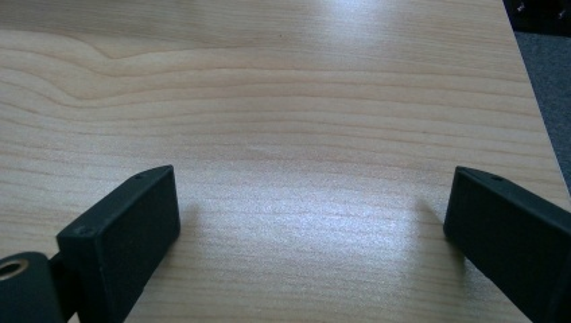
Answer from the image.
what depth is the spot at (521, 294) at
Roughly is fine.
About 64 mm
How far is the spot at (560, 185) from me, looking through this camera? Roughly is fine.
About 105 mm
is the spot at (306, 217) behind the spot at (516, 20) depth-wise
Write 1 for yes and 0 for no.
0
Straight-line distance, the spot at (38, 88) to the spot at (55, 178)? Roughly is fine.
About 49 mm
The spot at (418, 182) is how far from the spot at (516, 20)? Roughly is fine.
About 1356 mm
